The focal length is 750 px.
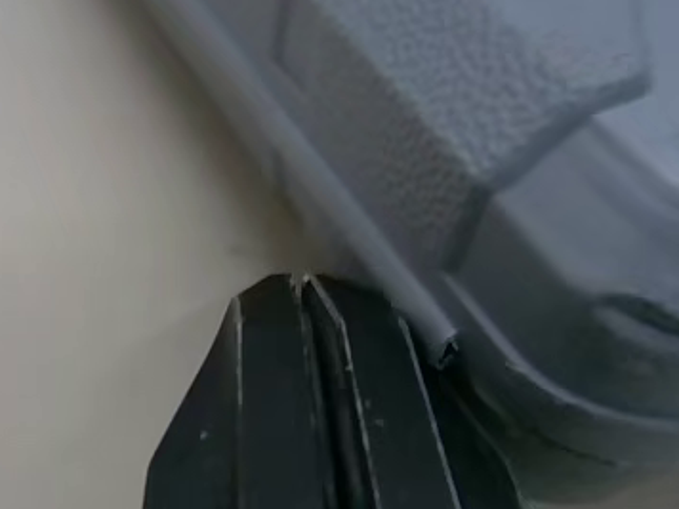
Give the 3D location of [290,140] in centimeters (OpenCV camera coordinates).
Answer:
(-0.6, -1.3, 8.5)

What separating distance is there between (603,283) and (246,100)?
0.163ft

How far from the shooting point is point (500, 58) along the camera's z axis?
0.066 m

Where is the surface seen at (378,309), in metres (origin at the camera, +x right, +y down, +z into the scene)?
(0.004, 0.005, 0.071)

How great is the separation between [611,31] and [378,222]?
26 millimetres

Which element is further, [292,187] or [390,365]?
[292,187]

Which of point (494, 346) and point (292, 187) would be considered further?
point (292, 187)

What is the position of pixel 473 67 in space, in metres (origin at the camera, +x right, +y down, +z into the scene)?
(0.011, -0.016, 0.066)

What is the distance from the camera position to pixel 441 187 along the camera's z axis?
6.7 centimetres

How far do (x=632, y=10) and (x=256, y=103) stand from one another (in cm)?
4.0

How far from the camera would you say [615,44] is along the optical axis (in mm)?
68

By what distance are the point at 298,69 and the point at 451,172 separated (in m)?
0.024

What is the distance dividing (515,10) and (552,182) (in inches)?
0.67

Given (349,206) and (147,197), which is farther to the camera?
(147,197)

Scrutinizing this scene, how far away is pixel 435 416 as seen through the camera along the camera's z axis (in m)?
0.062

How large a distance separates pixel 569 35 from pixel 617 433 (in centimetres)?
3.4

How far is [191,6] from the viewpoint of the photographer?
9.9 centimetres

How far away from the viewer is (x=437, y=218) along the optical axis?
0.223 feet

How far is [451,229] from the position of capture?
0.067m

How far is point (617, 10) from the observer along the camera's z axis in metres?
0.071

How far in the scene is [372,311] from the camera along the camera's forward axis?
7.1cm
